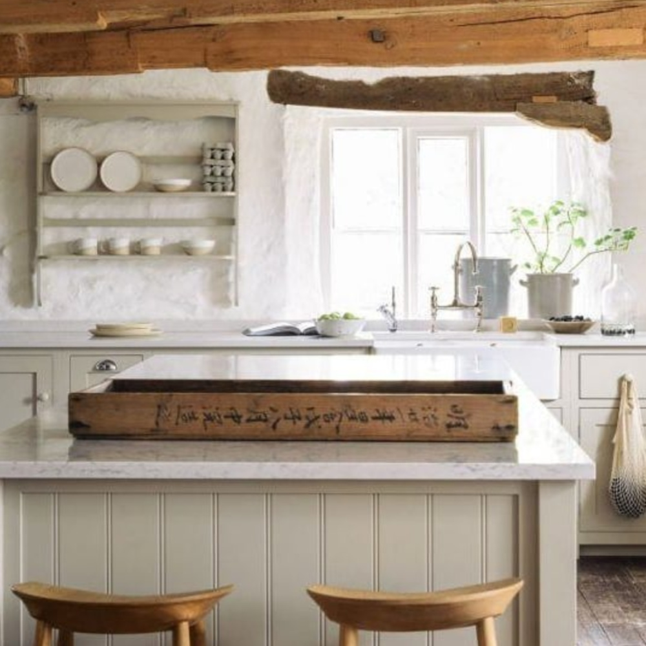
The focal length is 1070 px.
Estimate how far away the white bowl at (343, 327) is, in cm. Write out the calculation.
Edge pixels: (315, 326), (364, 326)
True size ≈ 23.4 cm
Size in the image = 364 − 315 = 49 px
Depth = focal length × true size ÷ size in the image = 1070 × 23.4 ÷ 49 = 511.0 cm
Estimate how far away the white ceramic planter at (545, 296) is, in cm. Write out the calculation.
Edge pixels: (519, 282), (578, 282)
True size ≈ 30.5 cm
Size in the image = 578 − 519 = 59 px
Depth = focal length × true size ÷ size in the image = 1070 × 30.5 ÷ 59 = 553.1 cm
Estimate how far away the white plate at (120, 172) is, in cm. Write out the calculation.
Edge pixels: (99, 171), (142, 171)
True size ≈ 22.4 cm
Size in the image = 142 − 99 = 43 px
Depth = focal length × true size ÷ size in the image = 1070 × 22.4 ÷ 43 = 557.4 cm
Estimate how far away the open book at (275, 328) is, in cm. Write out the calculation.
Edge pixels: (243, 331), (316, 328)
True size ≈ 36.1 cm
Size in the image = √((316 − 243)² + (331 − 328)²) = 73 px
Depth = focal length × true size ÷ size in the image = 1070 × 36.1 ÷ 73 = 529.1 cm
